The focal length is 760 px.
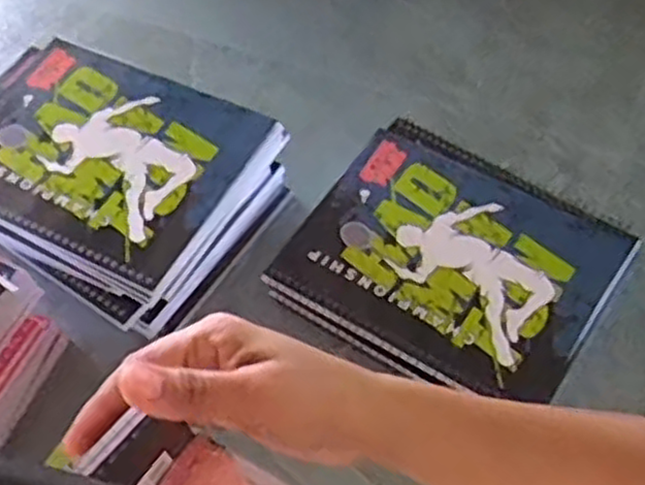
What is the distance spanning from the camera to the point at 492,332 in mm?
470

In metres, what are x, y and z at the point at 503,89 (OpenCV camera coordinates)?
(0.149, -0.127, 0.622)

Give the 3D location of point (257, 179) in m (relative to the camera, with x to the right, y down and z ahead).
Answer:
(-0.044, -0.043, 0.519)

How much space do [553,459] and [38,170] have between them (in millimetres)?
366

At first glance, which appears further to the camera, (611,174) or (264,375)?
(611,174)

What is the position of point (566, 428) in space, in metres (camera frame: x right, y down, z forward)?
(0.115, 0.088, 0.354)

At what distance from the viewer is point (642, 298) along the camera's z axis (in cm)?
52.0

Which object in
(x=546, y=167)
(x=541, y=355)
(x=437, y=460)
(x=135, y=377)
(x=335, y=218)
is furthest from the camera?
(x=546, y=167)

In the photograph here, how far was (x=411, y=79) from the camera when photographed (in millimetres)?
641

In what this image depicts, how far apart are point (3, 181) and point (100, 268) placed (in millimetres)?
104

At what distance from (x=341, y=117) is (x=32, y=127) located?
240mm

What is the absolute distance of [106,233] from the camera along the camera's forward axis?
18.61 inches

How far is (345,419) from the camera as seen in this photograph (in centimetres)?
31.5

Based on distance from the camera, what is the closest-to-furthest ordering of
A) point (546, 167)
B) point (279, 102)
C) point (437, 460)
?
point (437, 460)
point (546, 167)
point (279, 102)

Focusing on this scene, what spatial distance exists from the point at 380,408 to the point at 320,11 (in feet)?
1.535

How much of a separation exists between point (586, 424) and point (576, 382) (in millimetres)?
113

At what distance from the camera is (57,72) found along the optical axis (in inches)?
21.76

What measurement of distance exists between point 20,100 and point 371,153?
9.95 inches

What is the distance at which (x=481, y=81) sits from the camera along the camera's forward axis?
2.057ft

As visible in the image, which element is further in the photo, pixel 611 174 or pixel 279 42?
pixel 279 42

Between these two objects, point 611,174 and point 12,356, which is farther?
point 611,174

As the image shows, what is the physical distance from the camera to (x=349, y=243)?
518 millimetres

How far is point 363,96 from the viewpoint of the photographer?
0.643m
